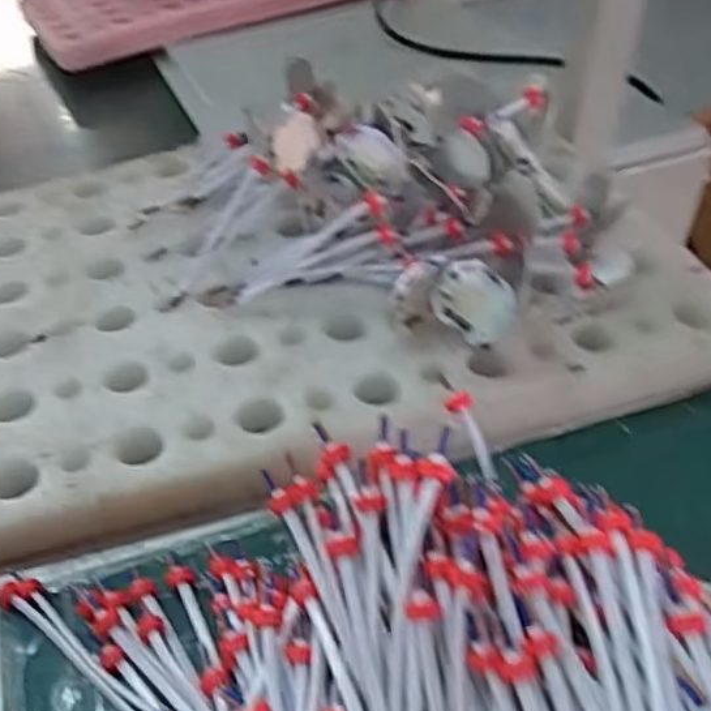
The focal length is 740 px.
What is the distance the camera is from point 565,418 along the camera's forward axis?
0.457 m

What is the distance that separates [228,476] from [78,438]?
9.0cm

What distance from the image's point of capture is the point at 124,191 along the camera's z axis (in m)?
0.622

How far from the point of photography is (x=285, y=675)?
1.004 ft

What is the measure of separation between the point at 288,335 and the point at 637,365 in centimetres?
20.8

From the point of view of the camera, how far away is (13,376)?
0.448 metres

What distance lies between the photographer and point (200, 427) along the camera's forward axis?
0.409 metres

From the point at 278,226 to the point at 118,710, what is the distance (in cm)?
35.9

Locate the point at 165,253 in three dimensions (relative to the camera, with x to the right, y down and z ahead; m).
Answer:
(-0.140, -0.073, 0.539)

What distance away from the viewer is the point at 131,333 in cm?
47.8

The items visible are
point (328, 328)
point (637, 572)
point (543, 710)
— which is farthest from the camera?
point (328, 328)

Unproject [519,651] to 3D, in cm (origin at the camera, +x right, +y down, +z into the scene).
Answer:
(6.0, 10.9, 26.8)

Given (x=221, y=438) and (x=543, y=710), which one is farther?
(x=221, y=438)

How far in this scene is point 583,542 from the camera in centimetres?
30.1

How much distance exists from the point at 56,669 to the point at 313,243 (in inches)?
11.79

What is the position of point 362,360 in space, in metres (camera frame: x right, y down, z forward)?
(0.003, 0.004, 0.453)

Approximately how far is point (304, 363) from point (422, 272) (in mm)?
88

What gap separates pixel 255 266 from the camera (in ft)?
1.706

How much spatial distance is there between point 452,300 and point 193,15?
81.0 cm

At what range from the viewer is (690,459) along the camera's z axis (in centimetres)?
43.2

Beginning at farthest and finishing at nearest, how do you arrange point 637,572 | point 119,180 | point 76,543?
point 119,180, point 76,543, point 637,572

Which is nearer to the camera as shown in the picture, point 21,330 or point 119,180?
point 21,330
